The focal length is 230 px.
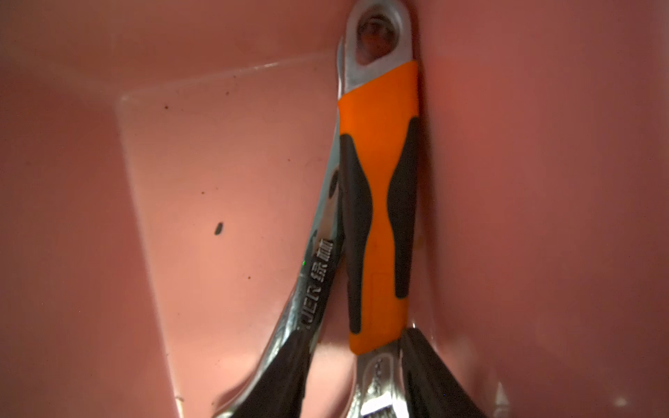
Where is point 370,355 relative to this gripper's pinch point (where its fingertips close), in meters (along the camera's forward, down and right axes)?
(0.002, 0.006, 0.012)

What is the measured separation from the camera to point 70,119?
95 mm

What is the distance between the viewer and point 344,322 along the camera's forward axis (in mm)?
117

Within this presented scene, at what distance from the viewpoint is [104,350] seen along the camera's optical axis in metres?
0.098

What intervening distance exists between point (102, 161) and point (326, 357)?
135 millimetres

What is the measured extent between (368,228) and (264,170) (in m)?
0.060

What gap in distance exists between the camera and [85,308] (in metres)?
0.094

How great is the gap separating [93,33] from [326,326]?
14.6cm

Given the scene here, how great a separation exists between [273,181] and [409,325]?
95 mm

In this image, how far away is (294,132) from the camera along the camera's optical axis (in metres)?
0.114

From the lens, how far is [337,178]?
10.4cm

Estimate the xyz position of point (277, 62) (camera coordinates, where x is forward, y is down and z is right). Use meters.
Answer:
(0.111, -0.065, -0.030)

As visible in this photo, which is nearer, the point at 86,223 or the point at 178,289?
the point at 86,223

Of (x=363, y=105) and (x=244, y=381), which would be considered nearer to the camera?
(x=363, y=105)

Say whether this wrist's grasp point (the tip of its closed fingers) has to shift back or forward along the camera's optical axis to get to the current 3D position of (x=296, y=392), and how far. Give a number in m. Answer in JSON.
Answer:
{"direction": "back", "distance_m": 0.020}

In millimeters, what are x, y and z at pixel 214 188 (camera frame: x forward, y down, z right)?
(118, -10, -63)

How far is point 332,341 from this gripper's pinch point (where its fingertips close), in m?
0.025

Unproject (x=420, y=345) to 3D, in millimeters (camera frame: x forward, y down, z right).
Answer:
(78, 42, 27)

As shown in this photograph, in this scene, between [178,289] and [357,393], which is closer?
[357,393]

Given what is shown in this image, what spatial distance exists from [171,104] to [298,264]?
0.316ft

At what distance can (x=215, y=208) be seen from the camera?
0.118m

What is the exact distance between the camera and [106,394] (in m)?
0.097

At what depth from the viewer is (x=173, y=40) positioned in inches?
3.77

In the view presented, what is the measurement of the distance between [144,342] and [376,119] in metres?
0.145

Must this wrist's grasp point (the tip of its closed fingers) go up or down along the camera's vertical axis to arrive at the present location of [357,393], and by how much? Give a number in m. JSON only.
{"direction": "down", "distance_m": 0.022}
